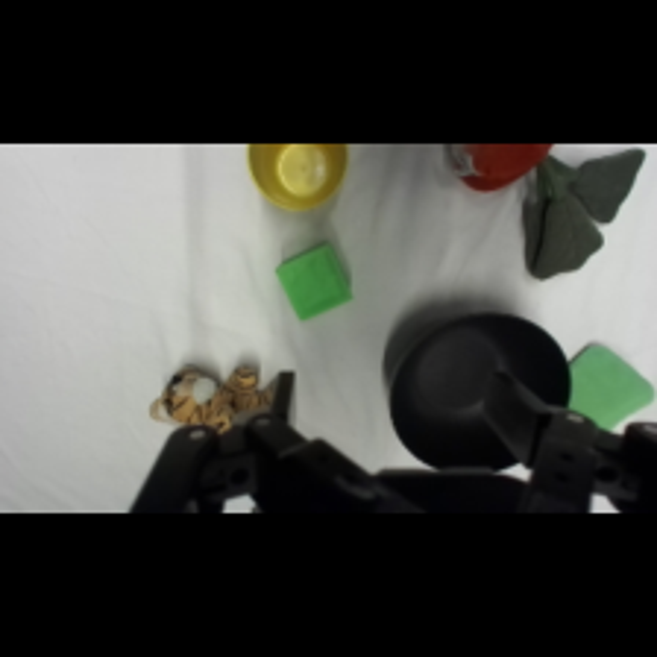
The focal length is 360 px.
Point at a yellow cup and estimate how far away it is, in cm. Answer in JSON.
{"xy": [291, 177], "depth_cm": 34.9}
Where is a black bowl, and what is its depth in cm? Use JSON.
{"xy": [435, 388], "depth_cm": 40.5}
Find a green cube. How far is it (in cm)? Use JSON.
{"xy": [312, 283], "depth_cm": 32.9}
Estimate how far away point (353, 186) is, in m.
0.353
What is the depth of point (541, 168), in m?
0.306
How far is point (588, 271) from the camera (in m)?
0.372
